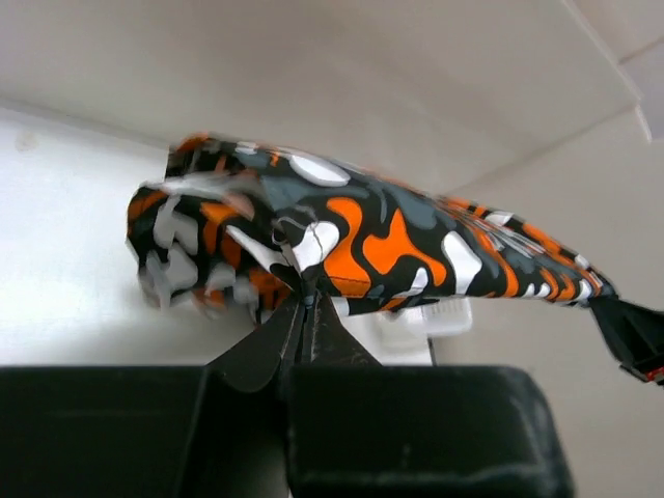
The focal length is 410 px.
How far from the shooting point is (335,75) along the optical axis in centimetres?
58.4

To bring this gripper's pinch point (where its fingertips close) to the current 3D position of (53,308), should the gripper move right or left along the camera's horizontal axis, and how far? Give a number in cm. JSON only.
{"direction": "left", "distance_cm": 34.3}

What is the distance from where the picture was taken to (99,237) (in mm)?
583

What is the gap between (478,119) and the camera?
0.737m

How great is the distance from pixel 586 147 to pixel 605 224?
0.160 metres

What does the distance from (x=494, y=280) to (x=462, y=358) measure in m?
0.844

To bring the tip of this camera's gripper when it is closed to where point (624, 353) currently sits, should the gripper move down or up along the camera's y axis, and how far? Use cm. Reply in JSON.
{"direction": "down", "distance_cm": 8.6}

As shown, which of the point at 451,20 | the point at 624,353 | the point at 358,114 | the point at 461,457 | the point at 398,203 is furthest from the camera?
the point at 358,114

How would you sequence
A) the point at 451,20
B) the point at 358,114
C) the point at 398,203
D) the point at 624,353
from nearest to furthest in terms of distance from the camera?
the point at 398,203 < the point at 624,353 < the point at 451,20 < the point at 358,114

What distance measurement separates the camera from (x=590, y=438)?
0.774m

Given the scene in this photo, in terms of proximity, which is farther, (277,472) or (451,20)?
(451,20)

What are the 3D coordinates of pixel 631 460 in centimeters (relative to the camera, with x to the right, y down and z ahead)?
(55.2, 37.2, 72.5)

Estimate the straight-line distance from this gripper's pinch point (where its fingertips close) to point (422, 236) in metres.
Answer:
0.075

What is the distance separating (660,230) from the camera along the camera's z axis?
2.335 ft

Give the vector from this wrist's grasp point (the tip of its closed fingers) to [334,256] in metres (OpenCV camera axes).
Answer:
(0.009, -0.015, 0.001)

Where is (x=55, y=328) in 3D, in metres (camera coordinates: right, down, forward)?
(-0.342, 0.096, 0.514)

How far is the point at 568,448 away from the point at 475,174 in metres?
0.611

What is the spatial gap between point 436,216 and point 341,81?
448 mm

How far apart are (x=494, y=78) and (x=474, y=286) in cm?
54.7

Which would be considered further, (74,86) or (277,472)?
(74,86)

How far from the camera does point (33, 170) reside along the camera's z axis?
1.822ft

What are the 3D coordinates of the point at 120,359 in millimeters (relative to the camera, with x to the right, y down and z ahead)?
(-277, 145, 550)

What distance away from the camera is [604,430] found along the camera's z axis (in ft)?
2.487

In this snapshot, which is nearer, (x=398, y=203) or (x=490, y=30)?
(x=398, y=203)

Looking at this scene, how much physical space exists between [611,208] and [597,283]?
493 mm

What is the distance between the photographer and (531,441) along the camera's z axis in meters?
0.031

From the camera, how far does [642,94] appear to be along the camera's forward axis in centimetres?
74.6
